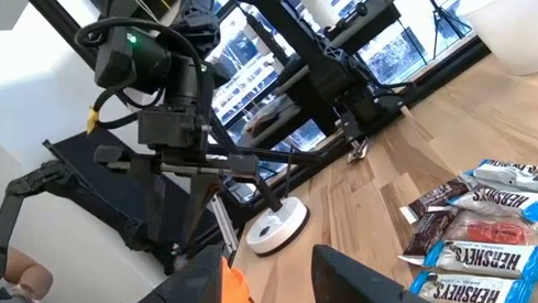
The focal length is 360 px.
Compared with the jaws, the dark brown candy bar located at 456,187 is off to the right.
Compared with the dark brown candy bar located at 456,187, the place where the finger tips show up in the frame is lower.
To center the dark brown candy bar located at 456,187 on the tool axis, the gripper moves 0.23 meters right and 0.07 meters down.
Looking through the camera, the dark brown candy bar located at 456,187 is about 0.39 meters away.
